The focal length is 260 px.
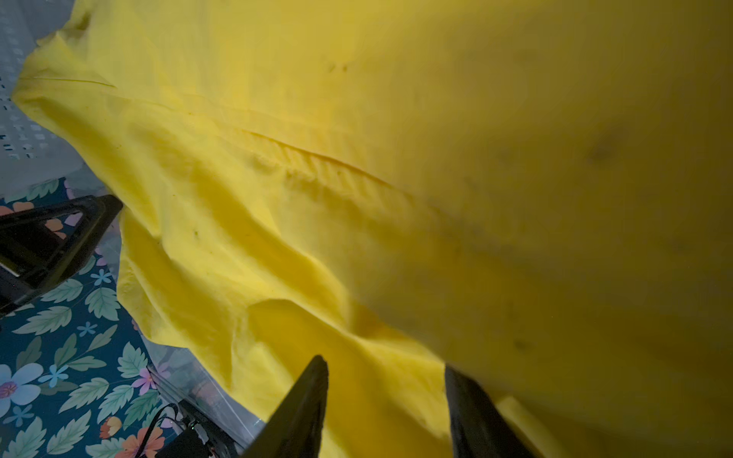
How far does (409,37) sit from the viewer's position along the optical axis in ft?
0.23

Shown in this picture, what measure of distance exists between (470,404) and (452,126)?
7.3 cm

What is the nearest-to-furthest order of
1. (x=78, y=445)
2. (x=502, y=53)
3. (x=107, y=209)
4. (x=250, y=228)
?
(x=502, y=53)
(x=250, y=228)
(x=107, y=209)
(x=78, y=445)

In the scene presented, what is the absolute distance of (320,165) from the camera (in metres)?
0.09

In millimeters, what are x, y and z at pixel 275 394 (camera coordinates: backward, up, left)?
(-143, -91, 60)

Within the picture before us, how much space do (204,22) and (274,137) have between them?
0.172ft

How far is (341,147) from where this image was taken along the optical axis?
0.09 m

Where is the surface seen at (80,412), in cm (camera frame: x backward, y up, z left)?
(-53.5, -37.3, 63.3)

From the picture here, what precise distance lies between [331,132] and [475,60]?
47mm

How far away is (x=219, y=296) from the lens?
17.8 cm

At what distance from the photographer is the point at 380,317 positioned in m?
0.10

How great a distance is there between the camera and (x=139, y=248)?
23.1cm

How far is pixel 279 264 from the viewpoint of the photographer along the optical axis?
4.80 inches

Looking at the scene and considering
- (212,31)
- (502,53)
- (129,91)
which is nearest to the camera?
(502,53)

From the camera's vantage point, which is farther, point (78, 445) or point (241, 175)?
point (78, 445)

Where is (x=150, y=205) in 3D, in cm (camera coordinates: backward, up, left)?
(-21.3, 1.2, 19.4)

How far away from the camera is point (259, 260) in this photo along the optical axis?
0.414 feet

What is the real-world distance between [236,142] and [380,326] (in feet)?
0.32

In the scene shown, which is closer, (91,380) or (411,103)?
(411,103)

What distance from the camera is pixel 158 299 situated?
20.5 cm

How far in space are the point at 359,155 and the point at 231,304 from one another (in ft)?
0.48

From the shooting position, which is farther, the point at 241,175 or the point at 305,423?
the point at 241,175

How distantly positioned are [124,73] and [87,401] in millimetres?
749
